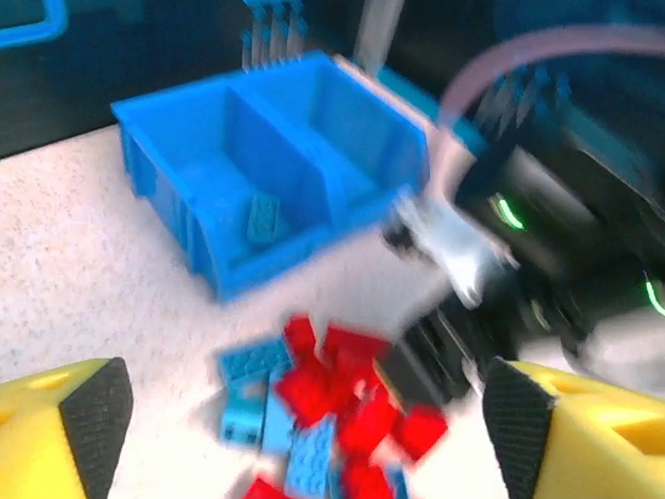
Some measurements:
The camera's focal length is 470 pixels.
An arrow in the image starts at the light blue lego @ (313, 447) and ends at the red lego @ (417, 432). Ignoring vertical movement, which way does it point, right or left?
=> right
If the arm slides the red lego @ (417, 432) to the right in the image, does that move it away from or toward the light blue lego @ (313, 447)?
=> away from
